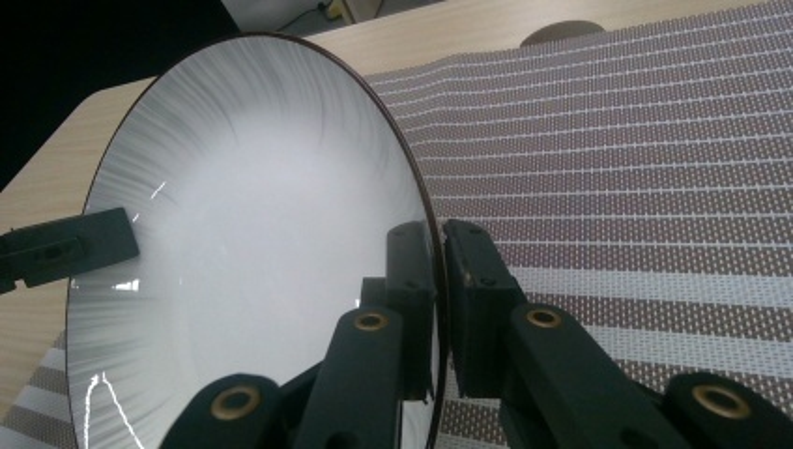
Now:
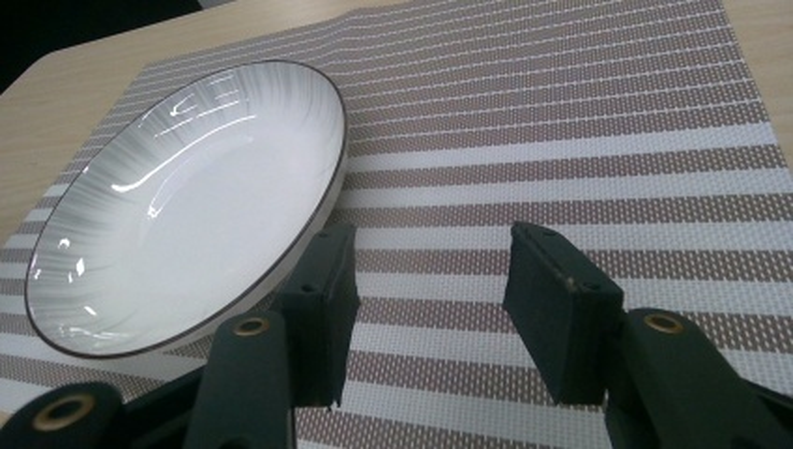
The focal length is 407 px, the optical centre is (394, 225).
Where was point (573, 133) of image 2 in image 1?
out of view
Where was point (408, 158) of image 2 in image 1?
[559, 279]
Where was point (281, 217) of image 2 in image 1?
hidden
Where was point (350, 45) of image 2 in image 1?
[448, 106]
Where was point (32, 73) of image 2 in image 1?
[81, 115]
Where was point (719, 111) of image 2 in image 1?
out of view
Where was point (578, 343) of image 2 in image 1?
on the gripper
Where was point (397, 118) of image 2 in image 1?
[531, 217]
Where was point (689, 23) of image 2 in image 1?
out of view
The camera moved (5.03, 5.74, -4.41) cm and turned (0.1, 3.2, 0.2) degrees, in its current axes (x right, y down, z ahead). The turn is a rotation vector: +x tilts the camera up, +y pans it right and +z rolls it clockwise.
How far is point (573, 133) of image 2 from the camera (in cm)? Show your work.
Match in image 1: out of view, so can't triangulate
Depth by eye: about 18.7 cm
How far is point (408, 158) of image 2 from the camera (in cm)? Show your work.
Match in image 1: (559, 279)
Lens distortion: small
Corrected for the turn = (559, 279) rotated by (-0.1, -3.2, -0.2) degrees = (533, 278)
Shift in x = 533 - 408 = 125 px
Pixels from centre = 533 - 394 = 139 px
Depth = (focal length * move right - pixels from centre * move ahead) / shift = (407 * 5.03 - 139 * (-4.41)) / 125 = (2047.21 - (-612.99)) / 125 = 2660.2 / 125 = 21.3 cm
